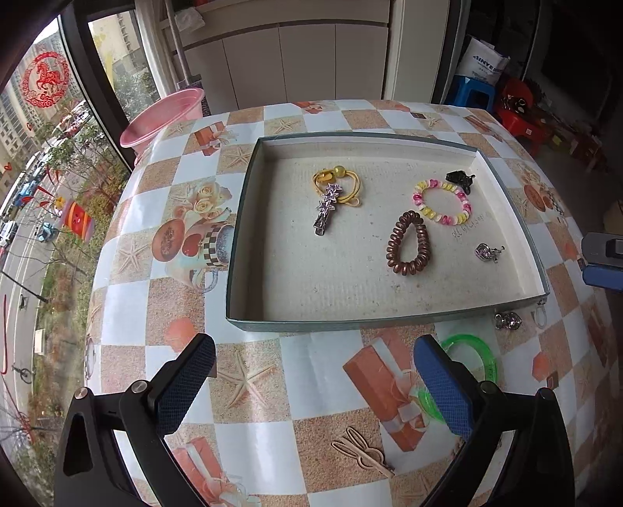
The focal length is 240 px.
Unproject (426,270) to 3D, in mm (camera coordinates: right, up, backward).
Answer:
(101, -3, -199)

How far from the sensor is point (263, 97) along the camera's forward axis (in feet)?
3.678

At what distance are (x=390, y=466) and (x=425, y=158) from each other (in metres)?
0.337

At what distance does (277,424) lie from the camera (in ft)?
0.494

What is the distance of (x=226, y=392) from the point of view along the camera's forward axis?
0.160 metres

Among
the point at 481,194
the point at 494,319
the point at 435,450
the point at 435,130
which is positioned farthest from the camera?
the point at 435,130

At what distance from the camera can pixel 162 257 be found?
0.210 metres

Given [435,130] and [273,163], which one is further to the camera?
[435,130]

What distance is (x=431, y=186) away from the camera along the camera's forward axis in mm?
239

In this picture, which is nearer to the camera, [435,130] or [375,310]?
[375,310]

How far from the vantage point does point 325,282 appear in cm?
19.9

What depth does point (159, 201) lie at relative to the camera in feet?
0.804

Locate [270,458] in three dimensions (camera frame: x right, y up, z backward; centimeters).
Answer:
(-3.3, -14.4, -13.7)

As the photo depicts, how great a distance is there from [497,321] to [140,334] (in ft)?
1.094

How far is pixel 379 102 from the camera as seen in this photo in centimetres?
35.5

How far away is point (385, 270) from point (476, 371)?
0.408 ft

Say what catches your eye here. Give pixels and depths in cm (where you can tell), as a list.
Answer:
- star clip [326,210]: 21.9 cm
- tabletop [273,367]: 17.1 cm
- small rabbit-shaped clip [360,456]: 13.5 cm
- small silver heart charm [487,251]: 20.0 cm
- yellow hair tie [343,183]
- brown coil hair tie [409,243]

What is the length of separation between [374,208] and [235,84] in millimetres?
1322
